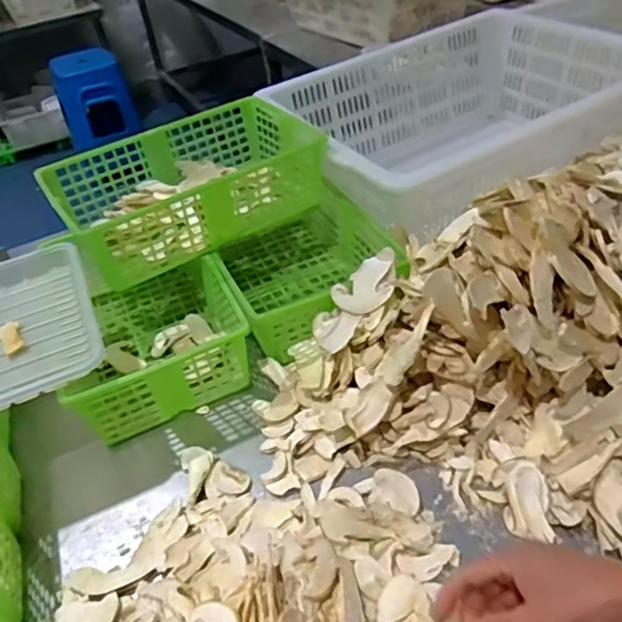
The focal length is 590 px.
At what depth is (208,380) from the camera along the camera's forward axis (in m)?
0.709

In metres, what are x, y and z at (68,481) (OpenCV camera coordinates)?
(-0.282, 0.198, 0.682)

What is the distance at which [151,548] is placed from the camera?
578 millimetres

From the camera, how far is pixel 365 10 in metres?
1.544

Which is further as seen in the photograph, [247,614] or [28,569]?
[28,569]

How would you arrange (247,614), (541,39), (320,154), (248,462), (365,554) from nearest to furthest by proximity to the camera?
1. (247,614)
2. (365,554)
3. (248,462)
4. (320,154)
5. (541,39)

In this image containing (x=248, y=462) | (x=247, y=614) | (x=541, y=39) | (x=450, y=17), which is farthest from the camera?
(x=450, y=17)

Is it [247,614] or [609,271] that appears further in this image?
[609,271]

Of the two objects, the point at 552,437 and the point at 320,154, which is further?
the point at 320,154

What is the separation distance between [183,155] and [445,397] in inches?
21.24

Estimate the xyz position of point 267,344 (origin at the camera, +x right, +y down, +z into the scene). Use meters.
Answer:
(-0.053, 0.042, 0.727)

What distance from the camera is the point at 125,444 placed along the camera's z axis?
27.34 inches

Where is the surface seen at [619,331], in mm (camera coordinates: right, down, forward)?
(293, 19, 557)

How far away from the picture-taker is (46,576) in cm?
57.9

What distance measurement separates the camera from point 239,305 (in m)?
0.698

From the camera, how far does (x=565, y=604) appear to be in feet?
1.305

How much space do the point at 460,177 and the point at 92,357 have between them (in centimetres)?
81.5

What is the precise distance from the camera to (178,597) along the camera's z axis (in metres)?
0.502

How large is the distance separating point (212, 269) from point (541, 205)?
396 millimetres

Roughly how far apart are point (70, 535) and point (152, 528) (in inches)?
3.62

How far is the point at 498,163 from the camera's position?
112.8 centimetres

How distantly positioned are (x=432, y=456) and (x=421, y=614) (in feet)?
0.549

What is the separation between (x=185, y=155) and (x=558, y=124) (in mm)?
655
